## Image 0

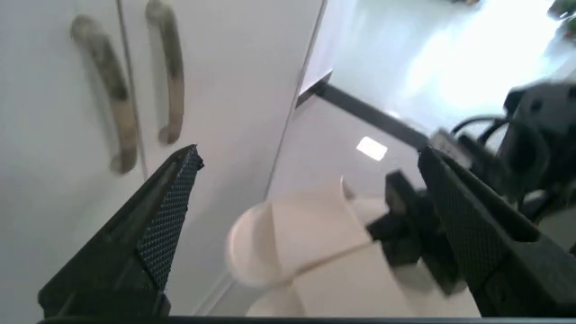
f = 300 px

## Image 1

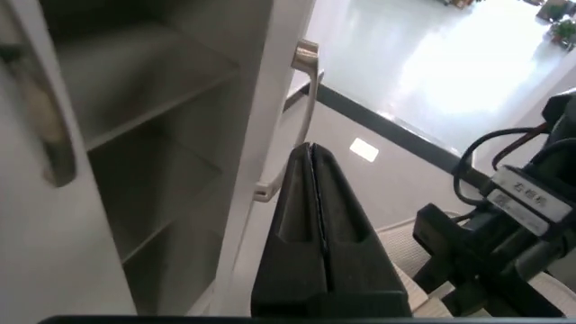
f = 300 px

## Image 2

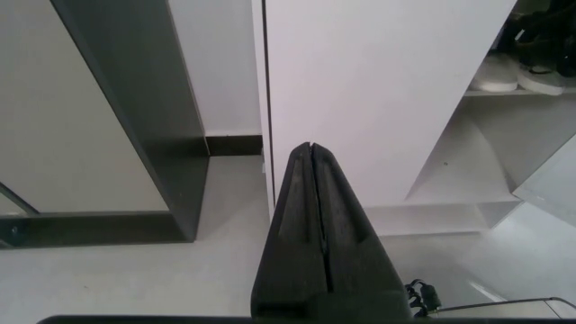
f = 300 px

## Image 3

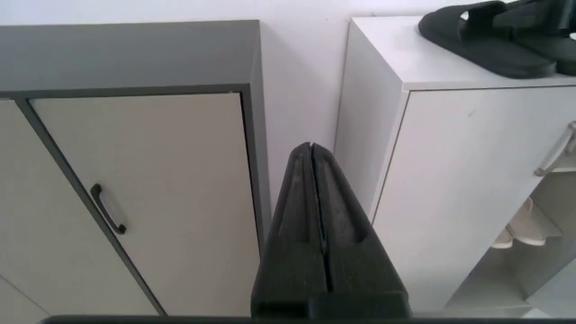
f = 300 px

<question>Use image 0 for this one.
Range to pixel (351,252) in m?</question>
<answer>Seen from the camera, pixel (351,252) lies at a depth of 0.248 m.</answer>
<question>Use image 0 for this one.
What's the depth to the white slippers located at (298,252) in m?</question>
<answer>The range from the camera to the white slippers located at (298,252) is 0.255 m.</answer>
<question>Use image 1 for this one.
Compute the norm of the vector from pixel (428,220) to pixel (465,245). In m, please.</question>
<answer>The 3D distance between pixel (428,220) and pixel (465,245) comes to 0.034 m.</answer>
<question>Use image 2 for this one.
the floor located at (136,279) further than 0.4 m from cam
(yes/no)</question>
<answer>Yes.</answer>
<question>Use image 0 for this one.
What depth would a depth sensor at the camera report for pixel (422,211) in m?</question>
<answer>Seen from the camera, pixel (422,211) lies at a depth of 0.247 m.</answer>
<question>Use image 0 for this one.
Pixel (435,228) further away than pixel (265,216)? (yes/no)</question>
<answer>No.</answer>
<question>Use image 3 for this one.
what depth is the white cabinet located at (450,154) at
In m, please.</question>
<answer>The estimated depth of the white cabinet located at (450,154) from the camera is 0.455 m.</answer>
